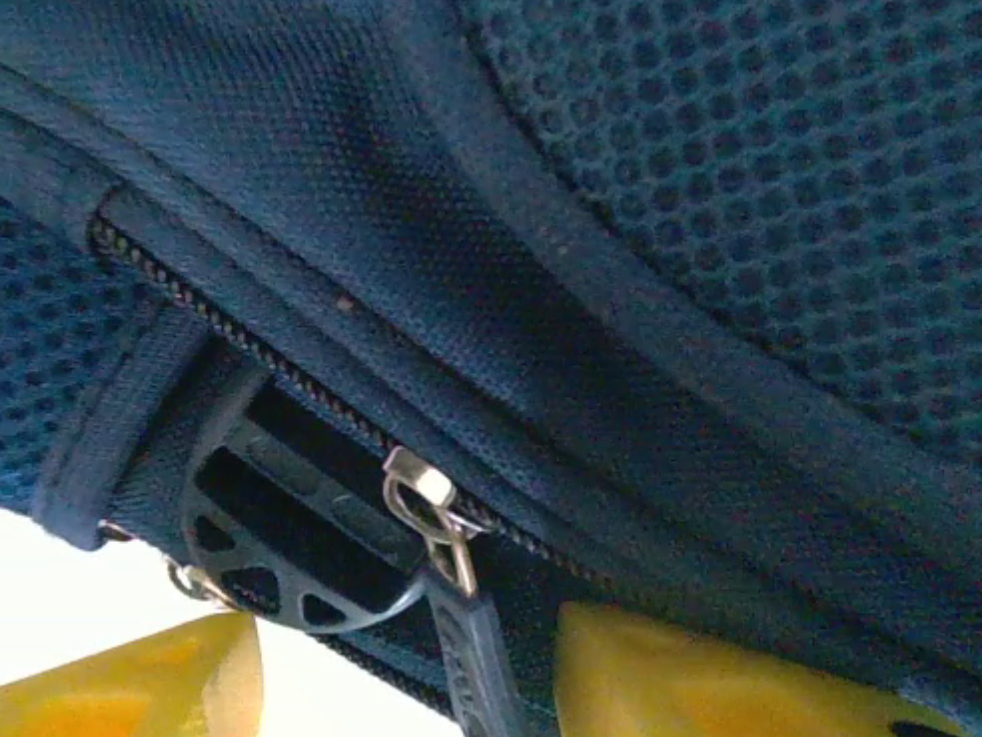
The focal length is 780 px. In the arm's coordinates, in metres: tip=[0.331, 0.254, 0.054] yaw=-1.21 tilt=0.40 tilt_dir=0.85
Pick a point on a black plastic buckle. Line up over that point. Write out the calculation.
Black plastic buckle: at (282, 546)
Going straight down, the gripper lands at: (408, 645)
Offset right in the image ≈ -0.010 m
Offset up in the image ≈ 0.016 m
Image right, in the arm's axes = (cos(yaw), sin(yaw)) = (cos(-1.21), sin(-1.21)) = (0.353, -0.936)
Image up, in the arm's axes = (-sin(yaw), cos(yaw)) = (0.936, 0.353)
Move = offset right × image right + offset up × image up = -0.010 × (0.353, -0.936) + 0.016 × (0.936, 0.353) = (0.011, 0.015) m
Goal = tip + move = (0.331, 0.254) + (0.011, 0.015) = (0.342, 0.269) m
Length of the move = √(0.011² + 0.015²) = 0.019 m
Lined up before moving (within 0.02 m)? 0.019 < 0.02, so yes
